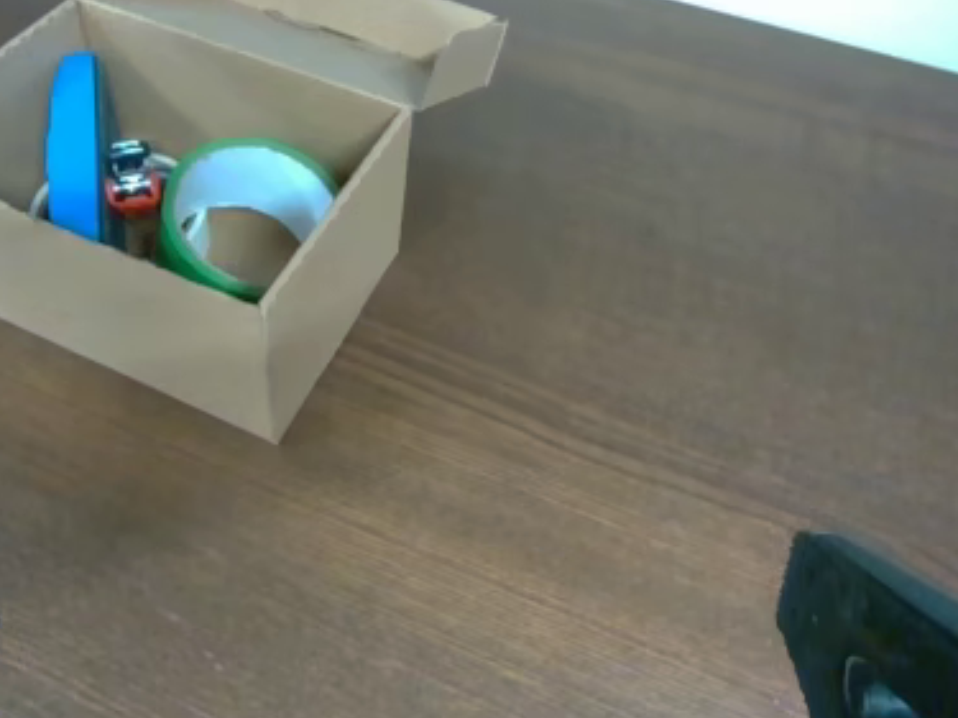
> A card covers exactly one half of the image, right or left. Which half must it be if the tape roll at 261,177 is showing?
right
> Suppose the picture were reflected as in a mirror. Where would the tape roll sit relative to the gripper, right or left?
right
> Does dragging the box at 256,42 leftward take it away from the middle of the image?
yes
